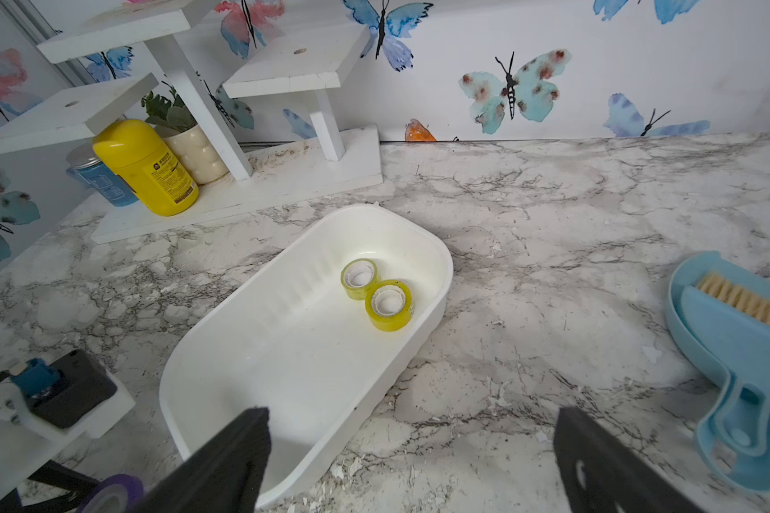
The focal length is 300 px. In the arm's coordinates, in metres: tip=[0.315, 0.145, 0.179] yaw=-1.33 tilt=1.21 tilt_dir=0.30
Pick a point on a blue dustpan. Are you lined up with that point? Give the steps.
Blue dustpan: at (754, 406)
Where the gripper would land, going straight down: (440, 499)
Gap right in the image ≈ 0.216 m
Gap up in the image ≈ 0.044 m
Image right, in the arm's axes = (cos(yaw), sin(yaw)) = (cos(-1.33), sin(-1.33)) = (0.238, -0.971)
Image up, in the arm's axes = (-sin(yaw), cos(yaw)) = (0.971, 0.238)
Move = gap right · image right + gap up · image up = 0.216 · (0.238, -0.971) + 0.044 · (0.971, 0.238) = (0.094, -0.199) m
Target = tip + move = (0.315, 0.145) + (0.094, -0.199) = (0.409, -0.054) m
Distance to move = √(0.094² + (-0.199)²) = 0.220 m
Lined up (within 0.02 m)? 0.220 ≥ 0.02, so no
